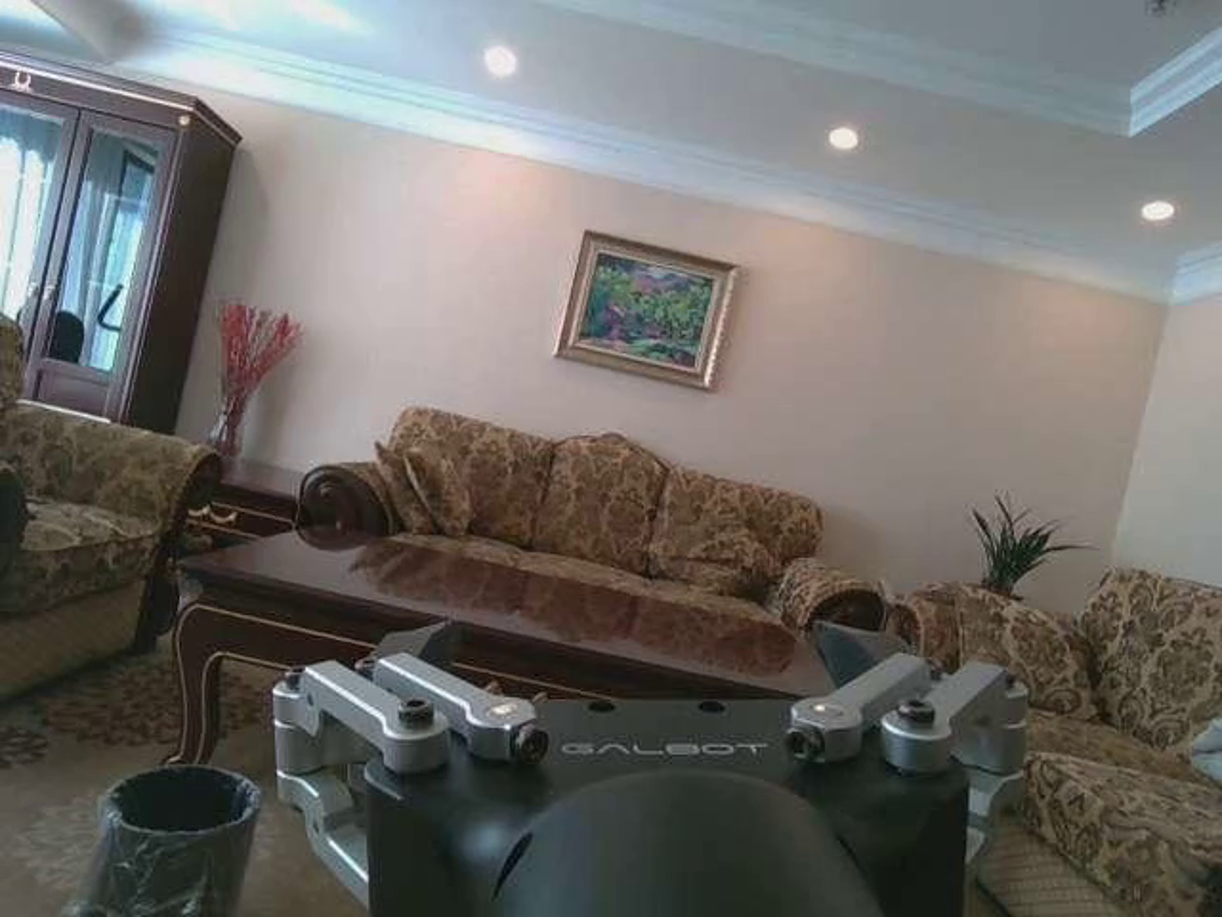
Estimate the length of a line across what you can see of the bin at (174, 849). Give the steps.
Physical span ≈ 22.0 cm
Edge pixels: (100, 832), (245, 865)
Apparent span = √((245 - 100)² + (865 - 832)²) = 149 px
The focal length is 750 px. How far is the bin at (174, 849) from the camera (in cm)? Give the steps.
Depth = focal length · physical span / apparent span = 750 · 22.0 / 149 = 110.7 cm
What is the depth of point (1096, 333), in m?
3.742
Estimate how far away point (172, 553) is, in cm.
230.6
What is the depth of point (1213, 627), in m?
2.159
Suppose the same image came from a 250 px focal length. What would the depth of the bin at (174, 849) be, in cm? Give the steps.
Depth = focal length · physical span / apparent span = 250 · 22.0 / 149 = 36.9 cm
